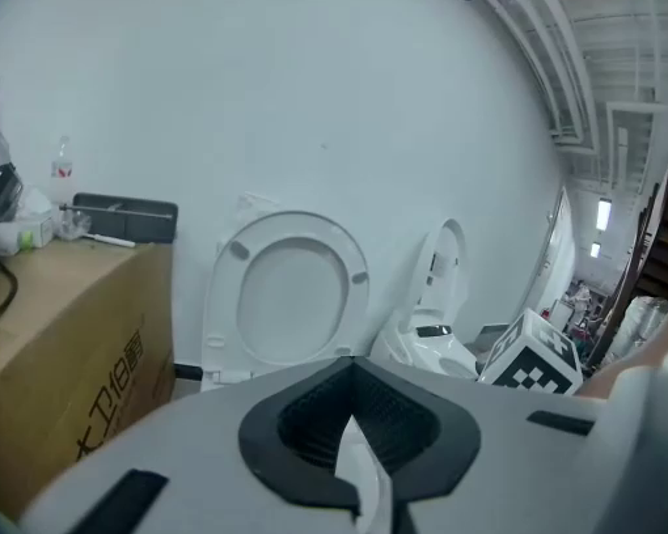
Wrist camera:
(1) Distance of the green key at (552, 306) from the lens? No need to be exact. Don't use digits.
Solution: Not visible.
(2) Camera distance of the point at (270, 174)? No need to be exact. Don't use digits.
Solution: Twenty-three inches.
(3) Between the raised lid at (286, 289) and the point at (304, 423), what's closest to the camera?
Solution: The point at (304, 423).
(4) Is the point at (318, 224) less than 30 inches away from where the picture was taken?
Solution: Yes.
